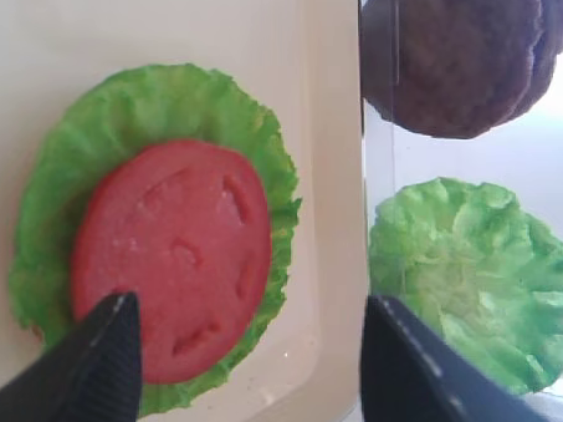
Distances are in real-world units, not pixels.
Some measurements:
Q: How far is the spot at pixel <10, 239> away from the spot at pixel <19, 366>?
A: 0.041 metres.
Q: Measure how far the spot at pixel <280, 183> and the spot at pixel <512, 213> are from each other.
A: 0.129 metres.
Q: How much distance lies between the spot at pixel <285, 310> and the spot at pixel <270, 31>, point to point?
A: 0.128 metres.
Q: From the camera, how far is the spot at pixel <19, 366>?
A: 0.192 metres.
Q: What's the depth to the spot at pixel <10, 239>?
A: 0.185 metres.
